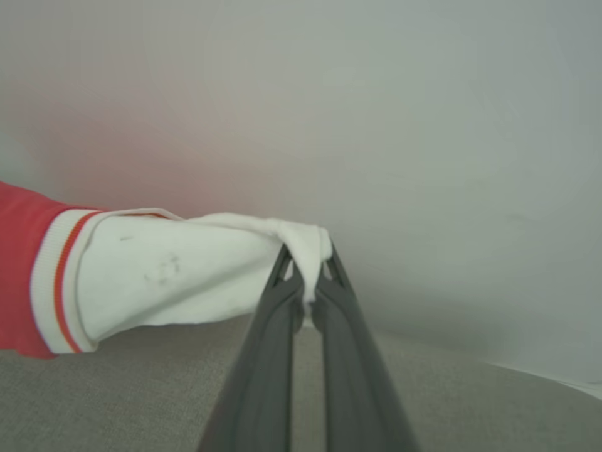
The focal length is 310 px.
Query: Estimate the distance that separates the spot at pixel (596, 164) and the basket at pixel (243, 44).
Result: no basket in view
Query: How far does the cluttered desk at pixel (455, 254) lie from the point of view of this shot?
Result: not in view
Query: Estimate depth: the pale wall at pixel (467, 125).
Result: 23.6 cm
